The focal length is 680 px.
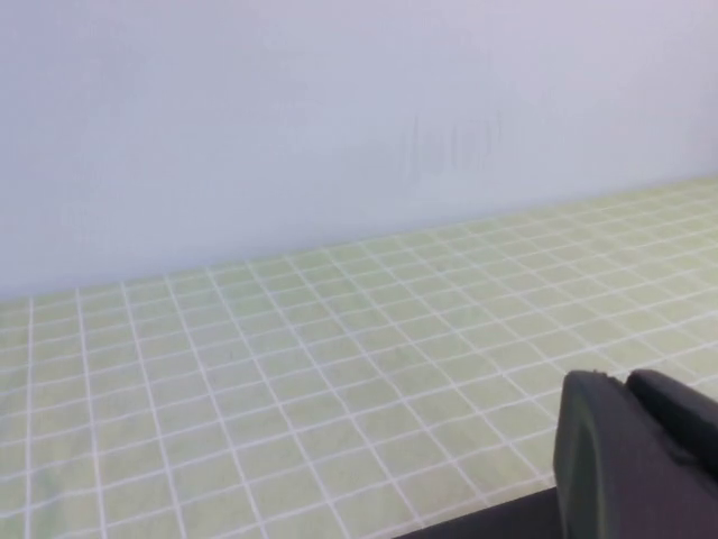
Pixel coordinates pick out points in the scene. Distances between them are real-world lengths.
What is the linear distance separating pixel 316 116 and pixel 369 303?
0.753 ft

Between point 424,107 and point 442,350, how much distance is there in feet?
1.099

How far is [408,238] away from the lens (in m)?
0.855

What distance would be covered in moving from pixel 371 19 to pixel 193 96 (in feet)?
0.691

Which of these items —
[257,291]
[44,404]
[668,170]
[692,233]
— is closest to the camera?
[44,404]

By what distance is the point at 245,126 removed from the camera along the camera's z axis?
75.1 cm

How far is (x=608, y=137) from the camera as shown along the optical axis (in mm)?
924

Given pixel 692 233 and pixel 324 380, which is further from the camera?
pixel 692 233

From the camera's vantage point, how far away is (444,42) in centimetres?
78.4

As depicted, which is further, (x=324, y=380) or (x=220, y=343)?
(x=220, y=343)

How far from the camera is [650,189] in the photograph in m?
0.964

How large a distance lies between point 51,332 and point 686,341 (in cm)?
60.8

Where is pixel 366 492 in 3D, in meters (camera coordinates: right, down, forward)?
(0.008, 0.147, 0.465)

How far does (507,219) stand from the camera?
2.933 ft

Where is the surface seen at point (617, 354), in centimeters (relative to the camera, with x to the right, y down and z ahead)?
(23.1, 6.7, 59.9)

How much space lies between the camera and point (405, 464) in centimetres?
48.7

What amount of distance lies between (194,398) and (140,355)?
9.7cm

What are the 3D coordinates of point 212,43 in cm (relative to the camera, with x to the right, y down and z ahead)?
(-14.6, -24.0, 69.8)

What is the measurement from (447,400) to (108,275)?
1.430ft

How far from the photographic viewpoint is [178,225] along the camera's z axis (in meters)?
0.779

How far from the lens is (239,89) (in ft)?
2.393

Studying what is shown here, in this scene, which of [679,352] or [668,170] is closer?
[679,352]

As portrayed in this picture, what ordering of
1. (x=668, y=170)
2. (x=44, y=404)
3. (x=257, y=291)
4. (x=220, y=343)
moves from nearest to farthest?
1. (x=44, y=404)
2. (x=220, y=343)
3. (x=257, y=291)
4. (x=668, y=170)
